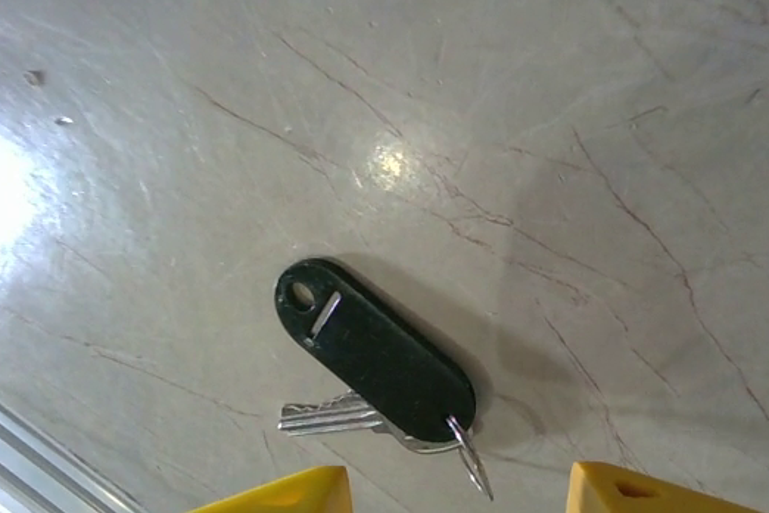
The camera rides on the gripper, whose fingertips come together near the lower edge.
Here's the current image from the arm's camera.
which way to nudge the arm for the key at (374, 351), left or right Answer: I'd say left.
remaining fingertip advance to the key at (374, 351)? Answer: 3.0cm or so.
